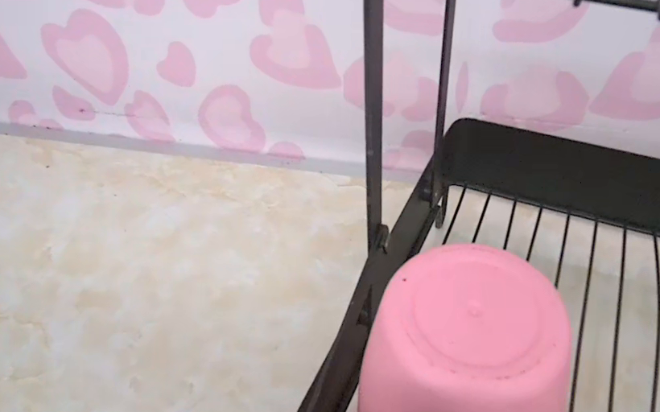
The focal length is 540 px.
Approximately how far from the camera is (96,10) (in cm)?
44.6

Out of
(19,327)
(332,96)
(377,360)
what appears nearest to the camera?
(377,360)

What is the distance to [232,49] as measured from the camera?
43.5 cm

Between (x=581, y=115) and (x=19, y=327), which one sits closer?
(x=19, y=327)

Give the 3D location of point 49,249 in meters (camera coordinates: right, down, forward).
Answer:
(-0.191, 0.030, 0.387)

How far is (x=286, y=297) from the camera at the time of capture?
340 mm

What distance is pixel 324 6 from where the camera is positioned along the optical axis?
0.40m

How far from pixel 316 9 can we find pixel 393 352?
300mm

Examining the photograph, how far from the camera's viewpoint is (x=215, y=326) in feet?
1.07

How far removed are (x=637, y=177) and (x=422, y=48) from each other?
0.551ft

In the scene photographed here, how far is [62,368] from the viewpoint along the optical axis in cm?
31.3

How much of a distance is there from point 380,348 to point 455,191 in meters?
0.25

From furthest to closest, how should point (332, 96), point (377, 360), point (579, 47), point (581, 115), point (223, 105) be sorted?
point (223, 105)
point (332, 96)
point (581, 115)
point (579, 47)
point (377, 360)

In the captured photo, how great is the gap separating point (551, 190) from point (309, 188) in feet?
0.58

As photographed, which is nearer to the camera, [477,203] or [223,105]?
[477,203]

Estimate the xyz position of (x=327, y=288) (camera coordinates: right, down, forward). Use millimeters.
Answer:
(-1, 50, 343)

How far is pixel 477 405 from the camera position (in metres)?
0.14

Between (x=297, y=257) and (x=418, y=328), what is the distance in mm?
212

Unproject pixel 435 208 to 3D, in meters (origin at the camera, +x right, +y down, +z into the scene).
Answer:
(0.069, 0.002, 0.344)

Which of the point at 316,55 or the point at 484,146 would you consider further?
the point at 316,55

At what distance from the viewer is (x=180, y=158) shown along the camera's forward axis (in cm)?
45.6

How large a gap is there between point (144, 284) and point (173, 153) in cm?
13.6

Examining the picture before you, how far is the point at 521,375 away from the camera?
0.478 ft
